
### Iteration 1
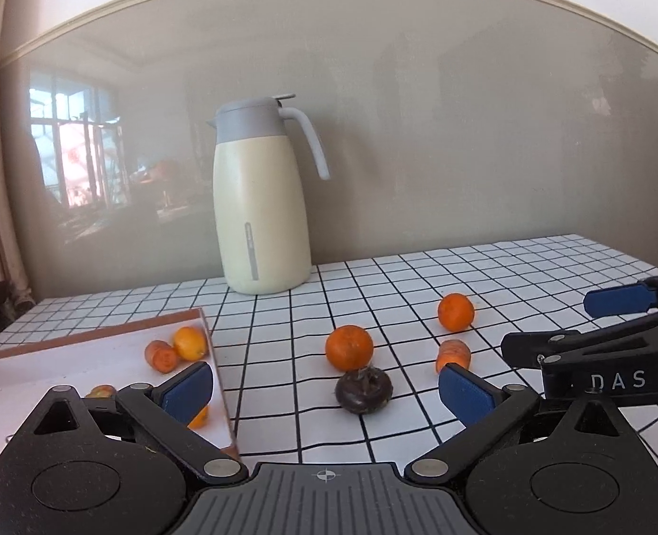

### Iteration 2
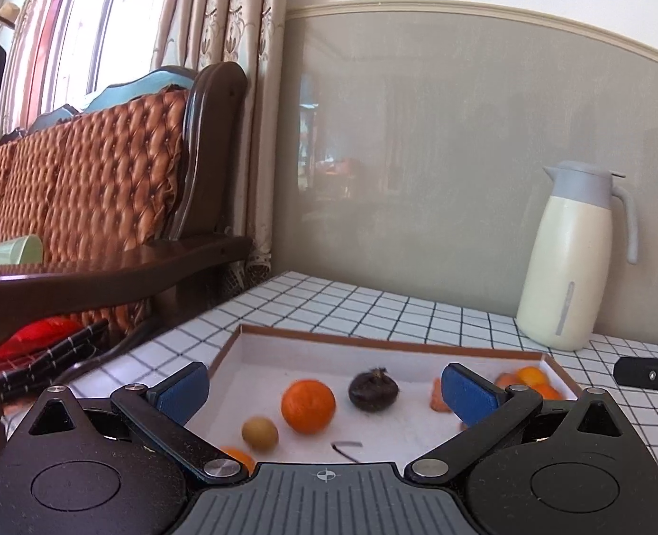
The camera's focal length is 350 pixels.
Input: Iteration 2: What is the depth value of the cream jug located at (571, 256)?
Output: Roughly 41.1cm.
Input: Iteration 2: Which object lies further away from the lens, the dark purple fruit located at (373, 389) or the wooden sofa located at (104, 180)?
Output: The wooden sofa lies farther out.
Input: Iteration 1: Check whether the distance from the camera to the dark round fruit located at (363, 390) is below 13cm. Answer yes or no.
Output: No
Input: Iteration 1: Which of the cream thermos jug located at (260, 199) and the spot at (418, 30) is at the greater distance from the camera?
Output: I'd go with the spot at (418, 30).
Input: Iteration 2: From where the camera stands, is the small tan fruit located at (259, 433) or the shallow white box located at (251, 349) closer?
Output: The small tan fruit is closer to the camera.
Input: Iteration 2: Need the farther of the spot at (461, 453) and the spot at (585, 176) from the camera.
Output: The spot at (585, 176), I'd say.
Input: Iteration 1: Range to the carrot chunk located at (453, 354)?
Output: It's 27.2cm away.
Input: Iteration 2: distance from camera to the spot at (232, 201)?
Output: Roughly 67.5cm.
